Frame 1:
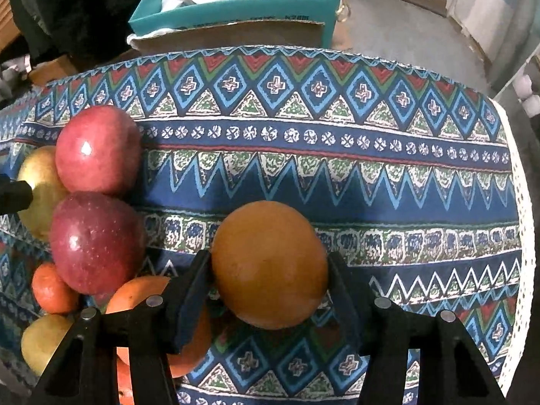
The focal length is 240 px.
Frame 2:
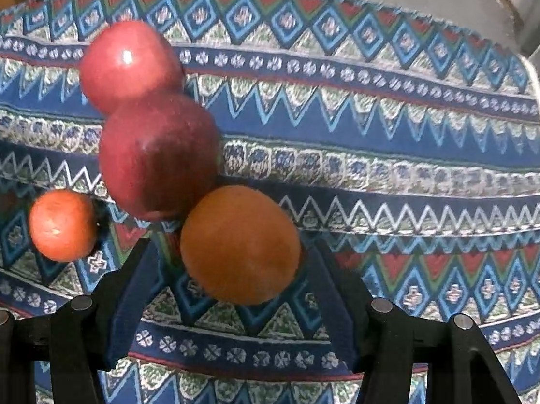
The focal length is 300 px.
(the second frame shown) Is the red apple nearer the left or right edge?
Left.
